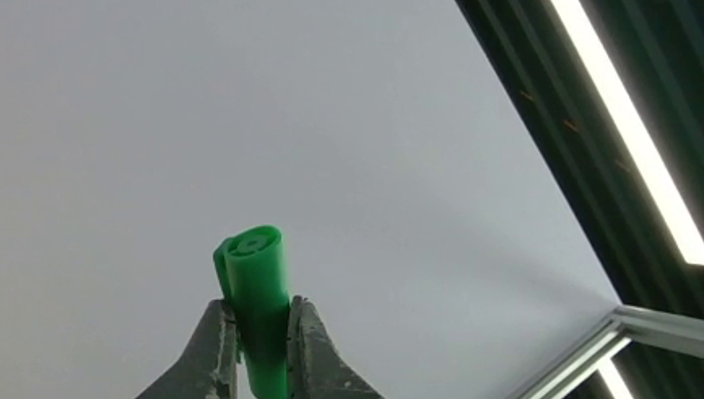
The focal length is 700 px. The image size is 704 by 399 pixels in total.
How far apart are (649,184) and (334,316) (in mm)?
2082

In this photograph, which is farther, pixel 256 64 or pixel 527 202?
pixel 527 202

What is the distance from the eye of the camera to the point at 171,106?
2.462ft

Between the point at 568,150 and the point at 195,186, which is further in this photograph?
the point at 568,150

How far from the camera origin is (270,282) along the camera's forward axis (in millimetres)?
137

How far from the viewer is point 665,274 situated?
287.6 cm

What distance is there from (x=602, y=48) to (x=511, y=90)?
61.3cm

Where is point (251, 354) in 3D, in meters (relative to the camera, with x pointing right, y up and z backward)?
(-0.021, -0.032, -0.142)

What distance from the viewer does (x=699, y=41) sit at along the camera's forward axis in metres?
2.165

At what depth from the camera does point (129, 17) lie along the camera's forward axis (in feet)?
2.406

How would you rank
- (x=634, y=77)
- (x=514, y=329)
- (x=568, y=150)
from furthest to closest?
(x=568, y=150) > (x=634, y=77) > (x=514, y=329)

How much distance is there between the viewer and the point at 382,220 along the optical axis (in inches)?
33.13

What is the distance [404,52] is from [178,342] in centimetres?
42.5

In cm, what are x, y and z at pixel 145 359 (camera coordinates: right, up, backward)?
(-22.6, -17.4, -74.1)

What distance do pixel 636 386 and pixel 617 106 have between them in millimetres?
1853

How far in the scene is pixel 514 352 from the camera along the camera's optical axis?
90.8 centimetres

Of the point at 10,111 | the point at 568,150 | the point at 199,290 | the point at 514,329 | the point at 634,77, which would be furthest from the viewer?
the point at 568,150

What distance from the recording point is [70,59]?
712mm

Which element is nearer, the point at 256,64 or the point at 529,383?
the point at 256,64

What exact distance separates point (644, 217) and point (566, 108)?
51.1cm

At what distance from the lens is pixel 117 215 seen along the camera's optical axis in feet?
2.395

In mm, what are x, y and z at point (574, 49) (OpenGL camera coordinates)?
(794, 539, -2679)

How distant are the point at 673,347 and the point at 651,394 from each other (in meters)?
3.076
